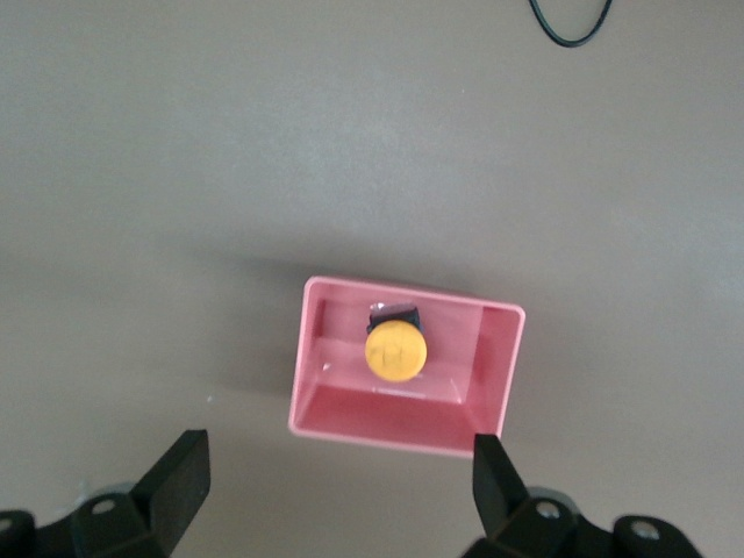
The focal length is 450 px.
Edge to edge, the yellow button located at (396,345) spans 38 mm.
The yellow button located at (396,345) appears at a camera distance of 279 mm.
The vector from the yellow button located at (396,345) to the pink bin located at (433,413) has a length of 104 mm.
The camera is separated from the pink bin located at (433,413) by 354 mm.
